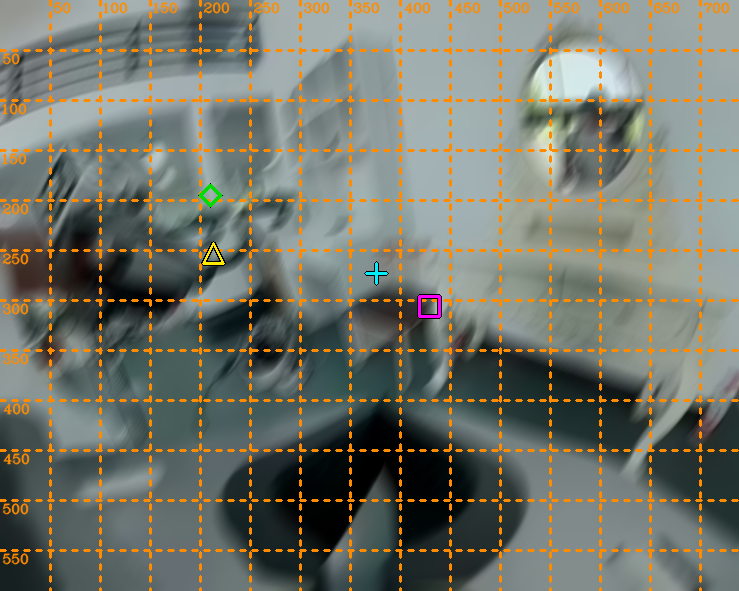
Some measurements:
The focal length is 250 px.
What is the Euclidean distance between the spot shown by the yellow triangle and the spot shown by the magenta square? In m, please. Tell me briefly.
roughly 2.20 metres
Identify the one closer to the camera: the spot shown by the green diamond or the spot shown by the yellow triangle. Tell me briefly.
Going with the spot shown by the yellow triangle.
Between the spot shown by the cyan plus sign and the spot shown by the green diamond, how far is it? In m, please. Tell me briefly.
Straight line: 2.56 metres.
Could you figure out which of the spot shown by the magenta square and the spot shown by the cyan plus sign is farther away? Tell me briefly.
That's the spot shown by the cyan plus sign.
